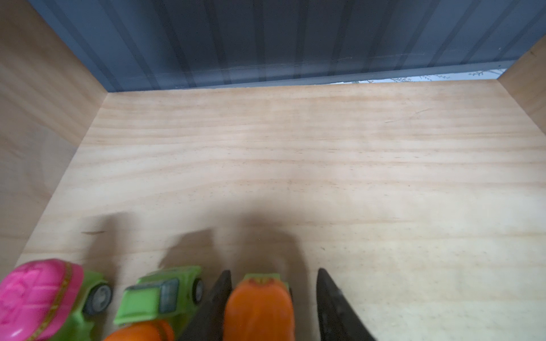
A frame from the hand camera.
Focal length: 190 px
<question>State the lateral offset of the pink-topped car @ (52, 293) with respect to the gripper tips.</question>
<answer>left: 9.2 centimetres</answer>
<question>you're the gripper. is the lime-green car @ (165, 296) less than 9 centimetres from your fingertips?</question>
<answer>yes</answer>
